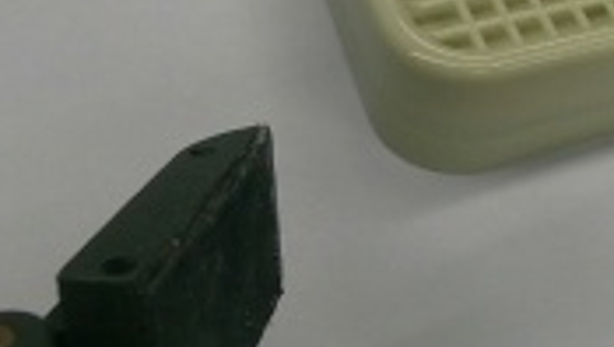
Query: Need depth of the surface at (x=110, y=187) from the camera. Answer in metres. A rough figure will do.
Result: I'd estimate 0.17 m.
Query: How far is the surface at (x=64, y=92) from where the picture was taken? Answer in metres. A rough figure will do.
Result: About 0.19 m from the camera.
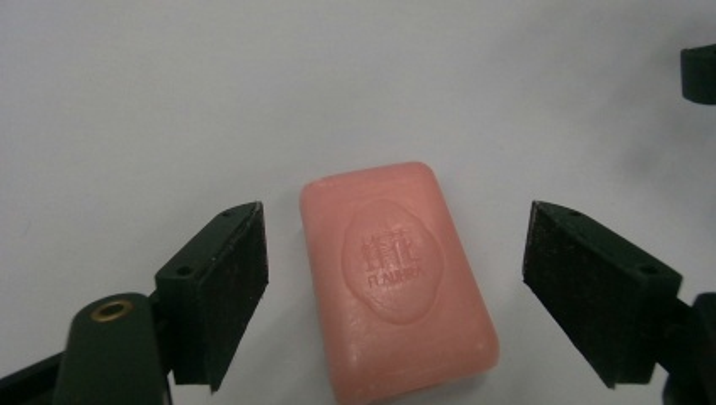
Query: Need depth of the surface at (x=102, y=135) from the camera. Answer in metres. A rough figure will do.
Result: I'd estimate 0.18 m.
Query: How far is the surface at (x=556, y=80) from where the picture was taken? Answer in metres. A rough figure will do.
Result: About 0.20 m from the camera.
